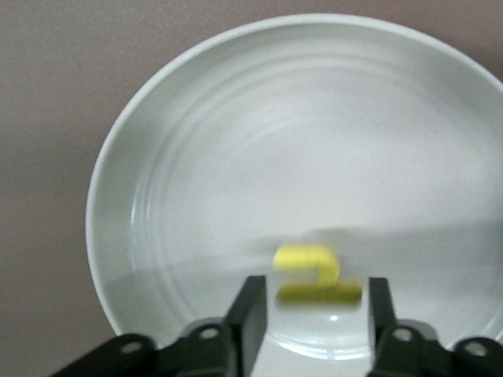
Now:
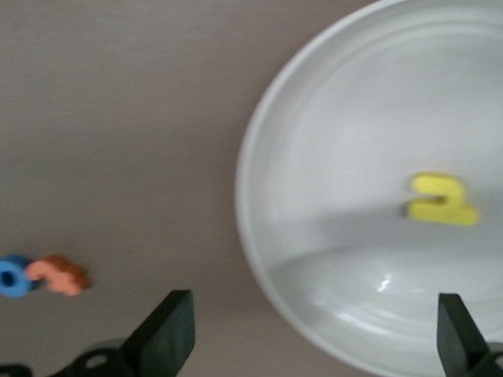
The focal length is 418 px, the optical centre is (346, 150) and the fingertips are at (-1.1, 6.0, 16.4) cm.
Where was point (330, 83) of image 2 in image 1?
[198, 115]
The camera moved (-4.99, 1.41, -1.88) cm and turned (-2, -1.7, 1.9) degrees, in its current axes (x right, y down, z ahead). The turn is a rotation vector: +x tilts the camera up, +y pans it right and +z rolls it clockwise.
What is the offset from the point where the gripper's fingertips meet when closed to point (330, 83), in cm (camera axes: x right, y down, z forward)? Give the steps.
Same point in image 1: (198, 115)
Lens distortion: small
Corrected for the turn = (198, 115) rotated by (2, 1.7, -1.9) degrees = (210, 105)
Shift in x = 210 − 330 = -120 px
Pixels from centre = 210 − 346 = -136 px
Depth = (focal length × move right − pixels from centre × move ahead) / shift = (418 × (-4.99) − (-136) × (-1.88)) / (-120) = (-2085.82 − 255.68) / (-120) = -2341.5 / (-120) = 19.5 cm
Right of the camera = (x − centre x) × depth / focal length = (330 − 346) × 19.5 / 418 = -0.7 cm
Down from the camera = (y − centre y) × depth / focal length = (83 − 150) × 19.5 / 418 = -3.1 cm
From the fingertips = (right, down, depth) − fingertips = (-0.7, -3.1, 19.5) − (-1.1, 6.0, 16.4) = (0.4, -9.1, 3.1) cm
Is that point where the fingertips would close? no
